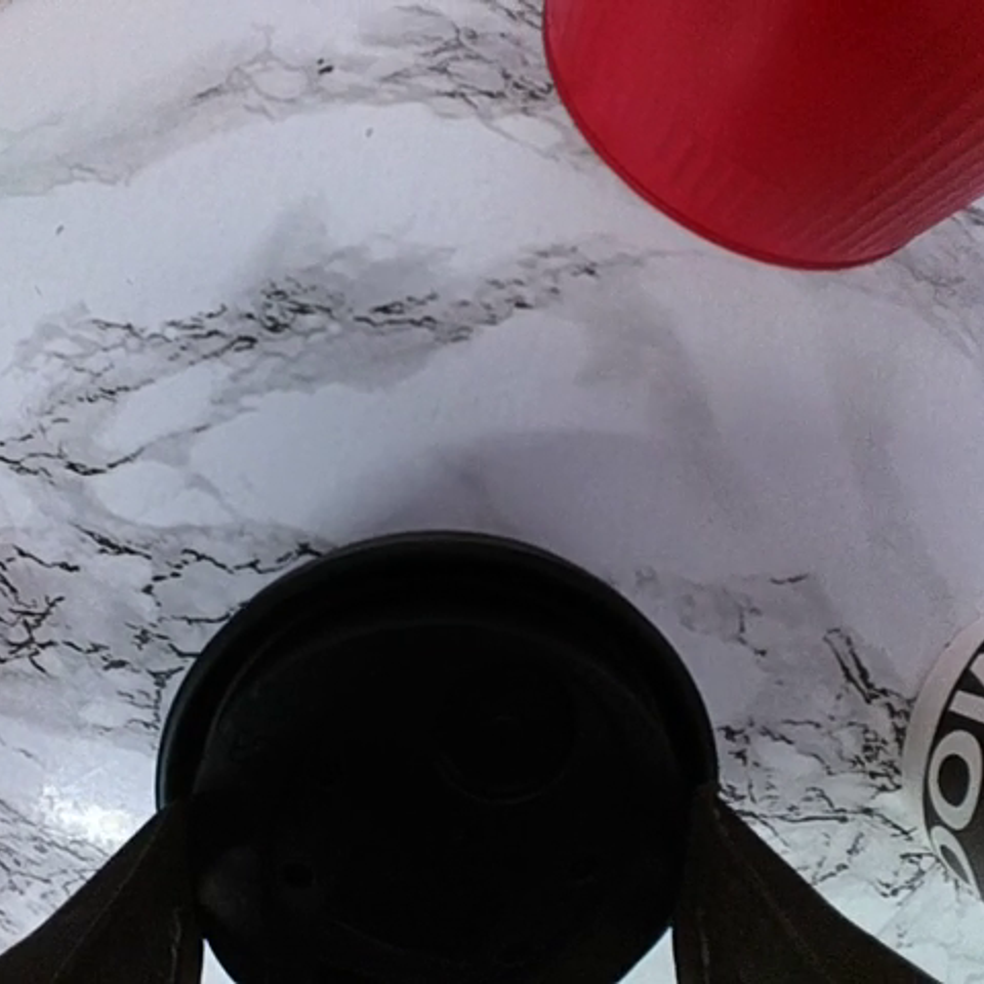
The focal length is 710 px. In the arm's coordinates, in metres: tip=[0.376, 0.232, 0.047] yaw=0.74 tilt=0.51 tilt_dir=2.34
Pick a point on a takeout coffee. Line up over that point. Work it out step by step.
Takeout coffee: at (437, 749)
Going straight down, the gripper lands at: (437, 844)
Gap right in the picture ≈ 0.001 m
Gap up in the picture ≈ 0.018 m
Picture right, in the arm's axes = (cos(yaw), sin(yaw)) = (cos(0.74), sin(0.74)) = (0.738, 0.674)
Picture up, in the arm's axes = (-sin(yaw), cos(yaw)) = (-0.674, 0.738)
Move = gap right × picture right + gap up × picture up = 0.001 × (0.738, 0.674) + 0.018 × (-0.674, 0.738) = (-0.011, 0.014) m
Target = tip + move = (0.376, 0.232) + (-0.011, 0.014) = (0.365, 0.246) m
Length of the move = √((-0.011)² + 0.014²) = 0.018 m
Lined up already (within 0.02 m)? 0.018 < 0.02, so yes
